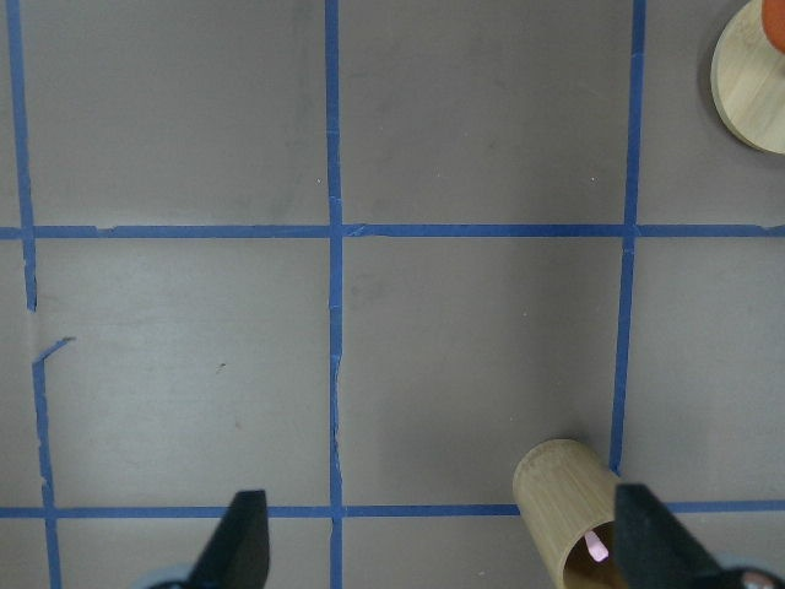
How far left/right must the TCP travel to sit in line with the bamboo cup at pixel (562, 485)? Give it in mm.
Answer:
right 109 mm
How far past the fingertips, in the pointing direction, is the bamboo cup at pixel (562, 485)? Give it in mm.
Answer:
246 mm
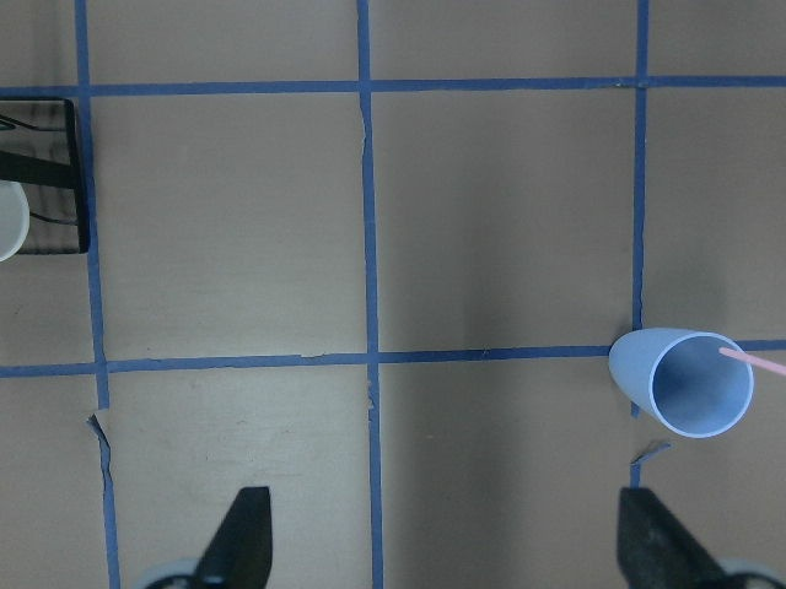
How far left/right must the TCP travel to sit in line with the blue cup at pixel (672, 373)? Give it in mm.
Answer:
right 235 mm
How far past the fingertips, in the pointing direction, is the blue cup at pixel (672, 373)? Give it in mm.
Answer:
345 mm
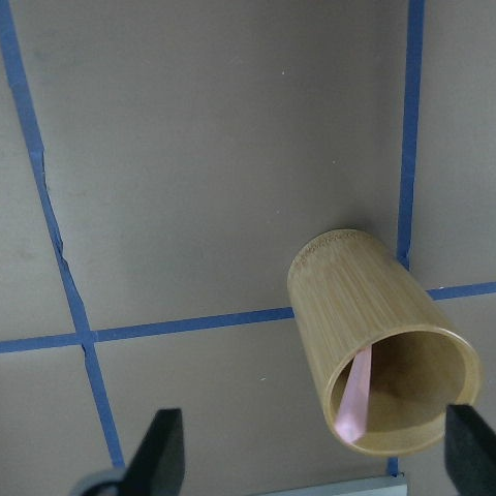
How far left/right must the TCP travel to sit in line with the bamboo cup at pixel (354, 299)? Give it in mm.
Answer:
right 30 mm
How far past the fingertips, in the pointing direction, is the bamboo cup at pixel (354, 299)? Give it in mm.
Answer:
101 mm
